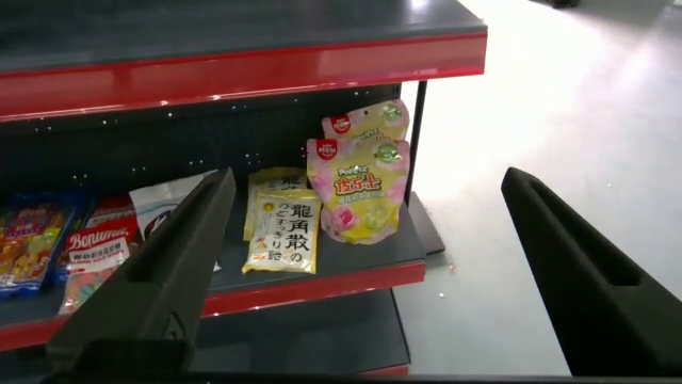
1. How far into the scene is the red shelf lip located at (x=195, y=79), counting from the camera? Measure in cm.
30.9
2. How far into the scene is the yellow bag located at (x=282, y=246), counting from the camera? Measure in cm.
63.7
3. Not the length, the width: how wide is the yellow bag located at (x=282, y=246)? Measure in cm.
11.8
